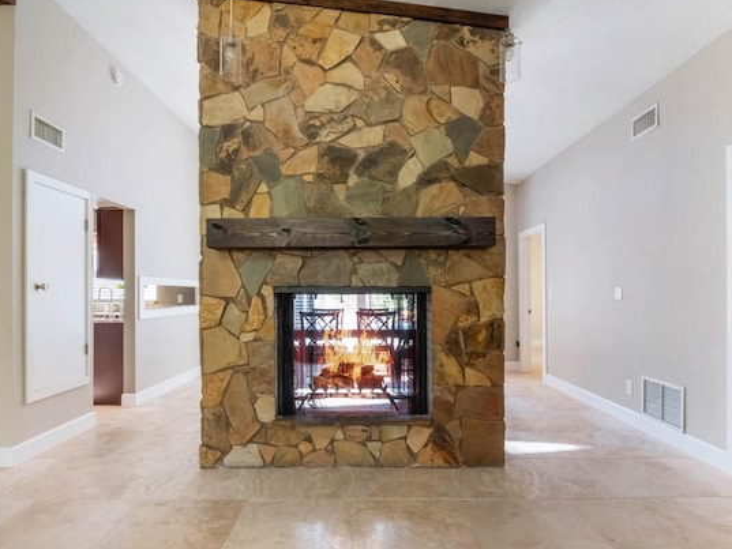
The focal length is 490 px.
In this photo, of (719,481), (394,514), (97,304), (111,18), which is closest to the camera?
(394,514)

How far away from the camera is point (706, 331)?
127 inches

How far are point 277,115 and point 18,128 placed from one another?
68.3 inches

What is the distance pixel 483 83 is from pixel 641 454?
2700 millimetres

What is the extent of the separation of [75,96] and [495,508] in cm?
418

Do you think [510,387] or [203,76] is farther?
[510,387]

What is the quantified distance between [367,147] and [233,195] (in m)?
0.89

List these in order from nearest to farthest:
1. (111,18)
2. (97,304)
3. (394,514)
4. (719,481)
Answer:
(394,514)
(719,481)
(111,18)
(97,304)

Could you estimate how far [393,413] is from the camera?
3.13 meters

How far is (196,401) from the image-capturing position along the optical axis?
4892mm

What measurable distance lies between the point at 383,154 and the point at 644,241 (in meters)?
2.32

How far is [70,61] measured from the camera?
3795 millimetres

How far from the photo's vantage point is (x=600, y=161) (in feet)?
15.3

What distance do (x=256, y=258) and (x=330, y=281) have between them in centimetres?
48

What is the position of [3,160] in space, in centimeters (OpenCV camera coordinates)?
(-236, -74, 317)

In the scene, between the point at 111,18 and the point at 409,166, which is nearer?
the point at 409,166

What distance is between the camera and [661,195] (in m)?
3.72

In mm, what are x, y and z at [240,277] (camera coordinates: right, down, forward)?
(-790, 18, 3061)

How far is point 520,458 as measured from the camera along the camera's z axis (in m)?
3.20

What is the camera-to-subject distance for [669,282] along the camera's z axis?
3.62 m

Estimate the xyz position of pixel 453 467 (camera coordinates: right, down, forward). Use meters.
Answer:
(0.54, 1.21, 3.01)

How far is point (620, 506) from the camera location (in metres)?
2.49

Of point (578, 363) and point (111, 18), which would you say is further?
point (578, 363)
